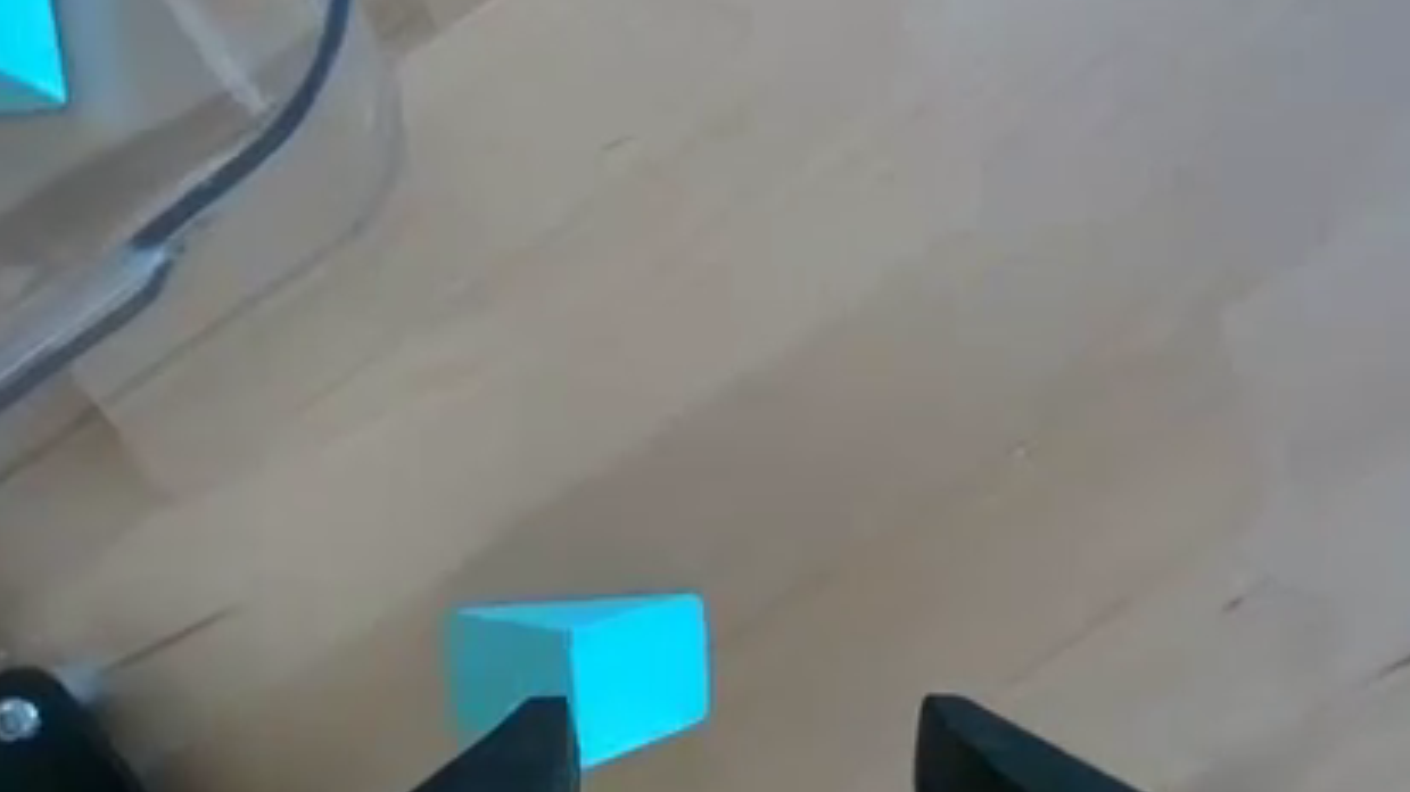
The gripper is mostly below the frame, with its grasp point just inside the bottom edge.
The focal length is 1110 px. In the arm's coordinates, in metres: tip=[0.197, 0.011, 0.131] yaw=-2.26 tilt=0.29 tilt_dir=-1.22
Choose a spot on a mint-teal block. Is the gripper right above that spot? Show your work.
Mint-teal block: at (602, 653)
Spot straight below the gripper: (593, 601)
Gap right in the image ≈ 0.000 m
Gap up in the image ≈ -0.010 m
Image right, in the arm's axes = (cos(yaw), sin(yaw)) = (cos(-2.26), sin(-2.26)) = (-0.636, -0.772)
Image up, in the arm's axes = (-sin(yaw), cos(yaw)) = (0.772, -0.636)
Move = gap right · image right + gap up · image up = 0.000 · (-0.636, -0.772) + (-0.010) · (0.772, -0.636) = (-0.008, 0.006) m
Goal = tip + move = (0.197, 0.011) + (-0.008, 0.006) = (0.189, 0.017) m
Distance to move = √((-0.008)² + 0.006²) = 0.010 m
Lined up (within 0.02 m)? 0.010 < 0.02, so yes
